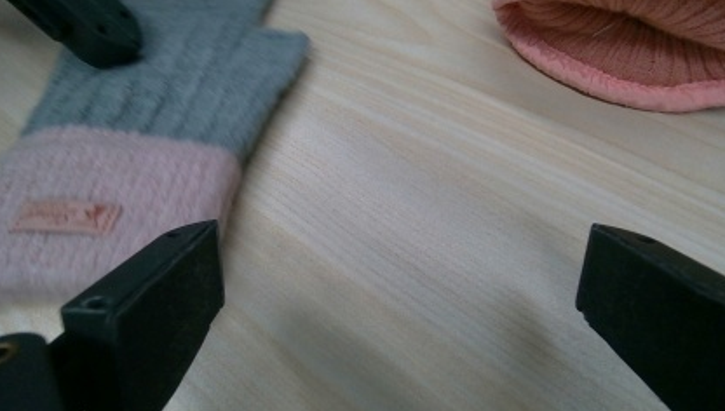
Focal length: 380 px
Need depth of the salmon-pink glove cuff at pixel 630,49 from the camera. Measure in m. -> Around 0.137 m
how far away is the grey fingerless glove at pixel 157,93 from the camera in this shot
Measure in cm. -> Around 14.5 cm
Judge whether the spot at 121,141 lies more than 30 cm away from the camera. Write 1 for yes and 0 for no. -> 0
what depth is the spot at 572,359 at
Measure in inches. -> Around 4.1 in
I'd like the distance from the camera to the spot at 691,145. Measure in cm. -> Around 13.5 cm
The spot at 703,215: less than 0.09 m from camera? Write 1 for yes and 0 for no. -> 0
